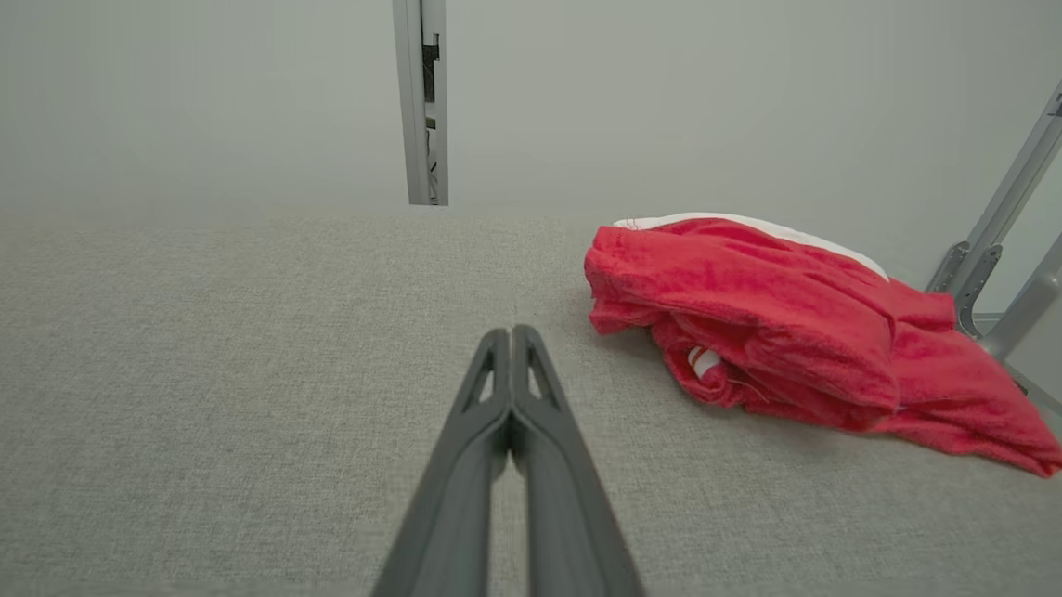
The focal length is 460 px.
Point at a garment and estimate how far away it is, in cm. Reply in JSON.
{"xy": [801, 329], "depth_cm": 20.0}
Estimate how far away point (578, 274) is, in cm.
35.1
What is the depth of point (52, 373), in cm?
23.2
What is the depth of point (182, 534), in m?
0.171
